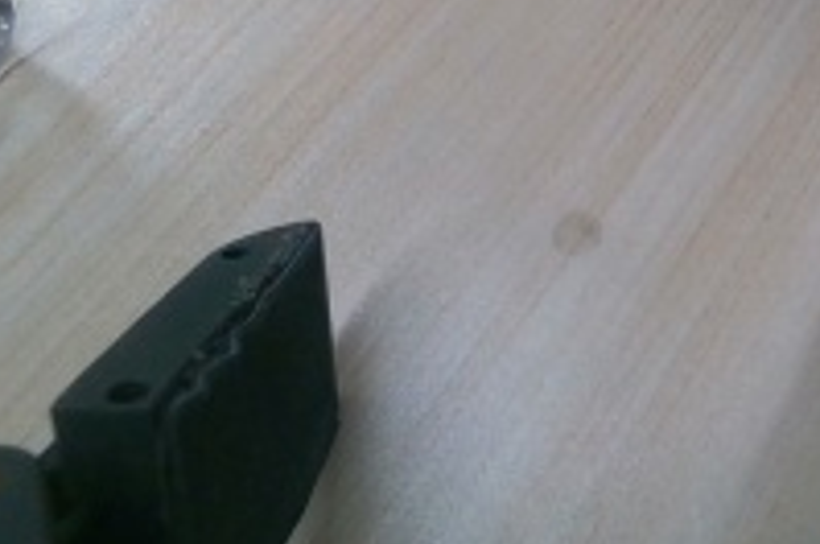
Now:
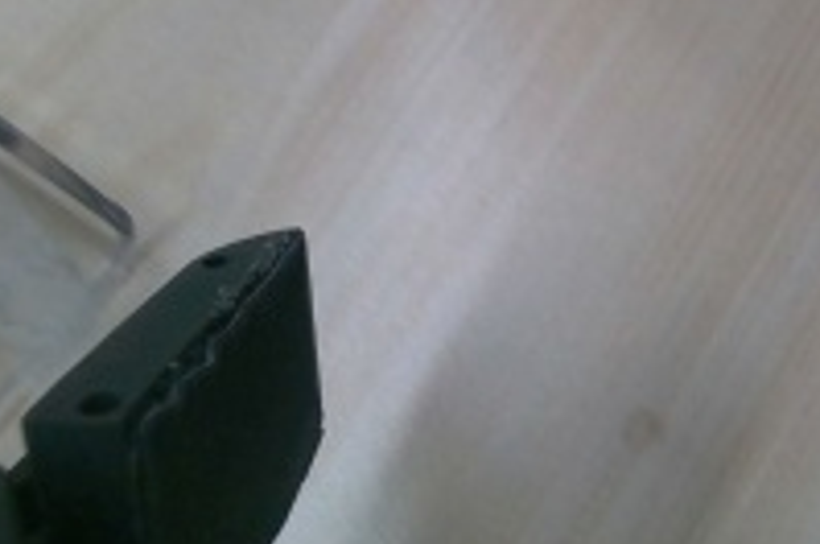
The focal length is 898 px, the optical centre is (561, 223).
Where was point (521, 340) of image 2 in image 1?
[440, 143]
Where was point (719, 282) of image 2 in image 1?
[665, 91]
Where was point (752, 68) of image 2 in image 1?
out of view
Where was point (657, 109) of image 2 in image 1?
out of view
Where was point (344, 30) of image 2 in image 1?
out of view
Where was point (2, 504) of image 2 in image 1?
on the gripper
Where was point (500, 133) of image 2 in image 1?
out of view
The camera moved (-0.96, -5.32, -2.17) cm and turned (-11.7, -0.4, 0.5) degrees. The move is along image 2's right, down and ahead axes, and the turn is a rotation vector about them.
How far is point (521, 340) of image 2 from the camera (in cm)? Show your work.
Match in image 1: (440, 143)
Lens distortion: small
Without the rotation = (440, 143) rotated by (11.7, 0.4, -0.5) degrees = (440, -47)
Disparity in y = -47 − 340 = -387 px
Pixels from centre = -47 − 223 = -270 px
Depth = (focal length × move down − pixels from centre × move ahead) ÷ disparity = (898 × (-5.32) − (-270) × (-2.17)) ÷ (-387) = (-4777.36 − 585.9) ÷ (-387) = -5363.26 ÷ (-387) = 13.9 cm
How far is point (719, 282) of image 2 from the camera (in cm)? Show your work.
Match in image 1: (665, 91)
Lens distortion: small
Without the rotation = (665, 91) rotated by (11.7, 0.4, -0.5) degrees = (675, -106)
Disparity in y = -106 − 282 = -388 px
Pixels from centre = -106 − 223 = -329 px
Depth = (focal length × move down − pixels from centre × move ahead) ÷ disparity = (898 × (-5.32) − (-329) × (-2.17)) ÷ (-388) = (-4777.36 − 713.93) ÷ (-388) = -5491.29 ÷ (-388) = 14.2 cm
